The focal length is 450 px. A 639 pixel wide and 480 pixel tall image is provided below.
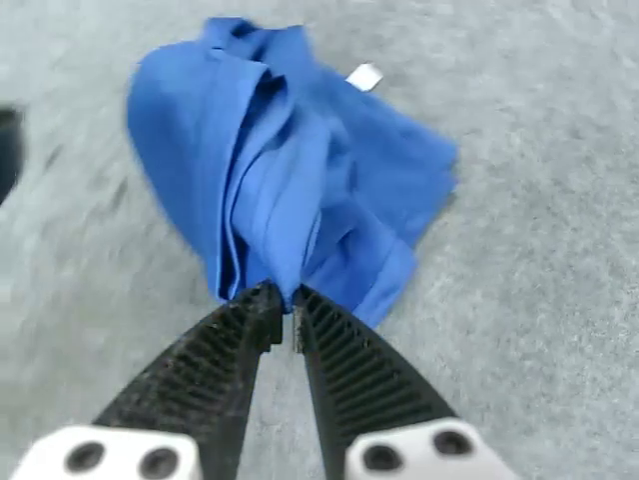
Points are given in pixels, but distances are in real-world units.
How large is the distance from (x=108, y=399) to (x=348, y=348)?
234 millimetres

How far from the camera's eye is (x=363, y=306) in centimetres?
26.5

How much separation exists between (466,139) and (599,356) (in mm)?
185

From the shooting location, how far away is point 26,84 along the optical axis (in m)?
0.27

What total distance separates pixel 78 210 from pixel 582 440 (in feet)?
1.24

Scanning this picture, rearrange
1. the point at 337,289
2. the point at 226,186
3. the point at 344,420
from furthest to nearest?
the point at 337,289, the point at 226,186, the point at 344,420

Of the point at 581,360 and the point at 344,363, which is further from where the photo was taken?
the point at 581,360

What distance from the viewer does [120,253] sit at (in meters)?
0.28

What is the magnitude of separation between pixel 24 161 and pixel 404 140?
232 millimetres

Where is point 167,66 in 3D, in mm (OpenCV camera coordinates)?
(-42, -48, 130)

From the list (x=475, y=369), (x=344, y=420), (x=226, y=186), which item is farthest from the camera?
(x=475, y=369)

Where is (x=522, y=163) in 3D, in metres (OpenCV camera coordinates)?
(0.142, -0.048, 0.311)

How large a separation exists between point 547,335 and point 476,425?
0.262ft

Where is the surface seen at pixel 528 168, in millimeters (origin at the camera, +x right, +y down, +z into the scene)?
(147, -45, 312)

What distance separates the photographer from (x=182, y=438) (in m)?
0.08

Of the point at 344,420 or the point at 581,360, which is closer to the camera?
the point at 344,420

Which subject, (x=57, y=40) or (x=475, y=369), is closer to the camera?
(x=57, y=40)

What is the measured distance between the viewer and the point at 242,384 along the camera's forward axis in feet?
0.32

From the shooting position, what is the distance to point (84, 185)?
0.27m

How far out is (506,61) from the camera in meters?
0.30

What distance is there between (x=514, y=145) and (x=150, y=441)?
0.988 feet

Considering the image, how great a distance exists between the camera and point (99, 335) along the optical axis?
0.916ft

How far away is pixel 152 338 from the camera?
282 mm
